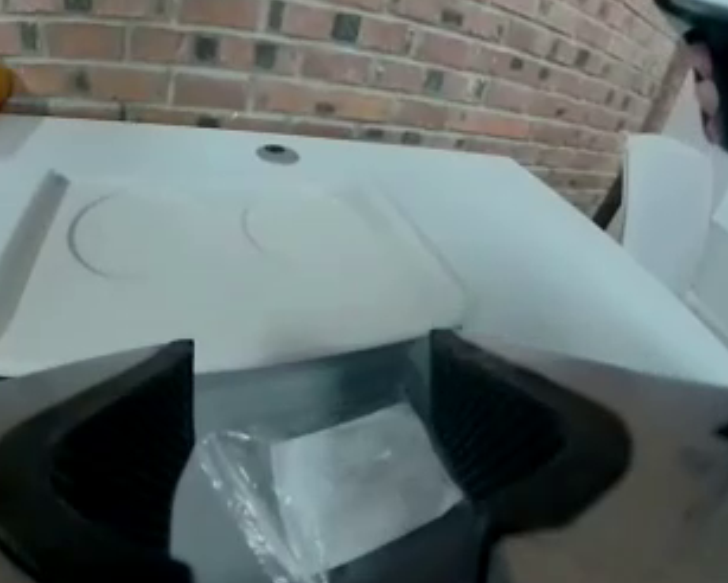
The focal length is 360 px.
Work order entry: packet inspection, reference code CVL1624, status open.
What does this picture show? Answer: It shows a gripper's view of a clear plastic packet with something white in it, near a white surface in front of a brick wall.
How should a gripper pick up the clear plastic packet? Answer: Grip it gently across its white, fuller part so the thin plastic doesn't slip or tear.
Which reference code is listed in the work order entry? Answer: The reference code listed is CVL1624.
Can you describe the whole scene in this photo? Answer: Two dark gripper fingers reach in from the bottom of the view, with a clear plastic packet holding something white between them. Beyond them is a white surface with a pale panel marked by faint circular outlines and a small round hole near the back edge. A brick wall runs across the top of the picture.
How much distance lies between point (200, 250) and the small package at (326, 489), point to point? Measure in centimeters. Reply in plain English. Answer: Between point (200, 250) and the small package at (326, 489), the distance is 14.3 centimetres.
What distance separates the small package at (326, 489) from the camera? Measure in centimeters. Reply in plain English. Answer: The small package at (326, 489) is at a depth of 18.6 centimetres.
What's the distance to point (96, 396) from the camera position? Measure in centimeters. Reply in plain English. Answer: The camera is separated from point (96, 396) by 6.1 centimetres.
What's the camera depth reading for point (278, 370)? Measure in centimeters. Reply in plain English. Answer: As far as I can tell, point (278, 370) is 18.3 centimetres from the camera.
